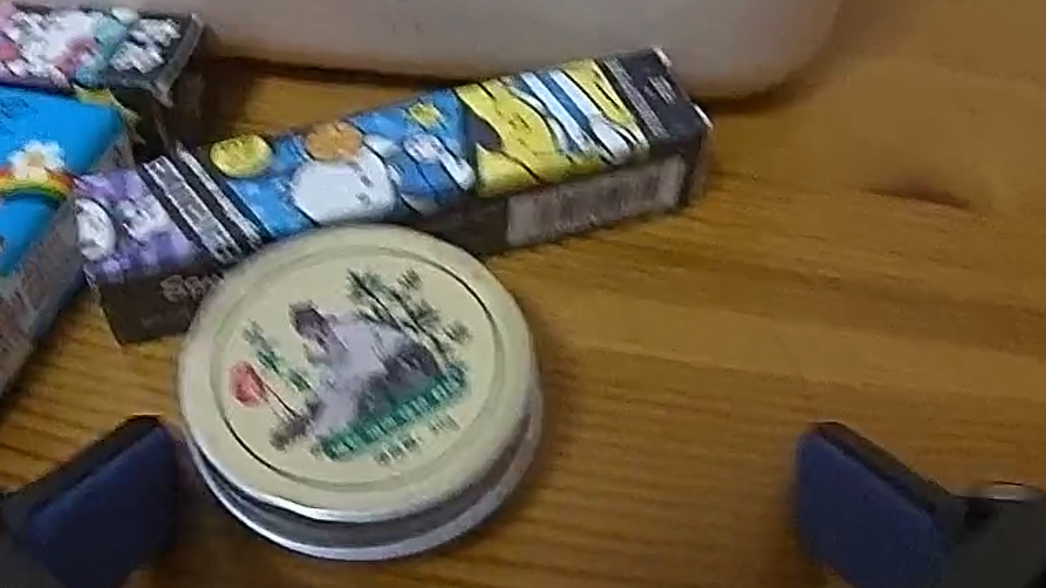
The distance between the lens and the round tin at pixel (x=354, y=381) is 0.144 m.
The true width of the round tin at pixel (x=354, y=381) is 0.053 m.
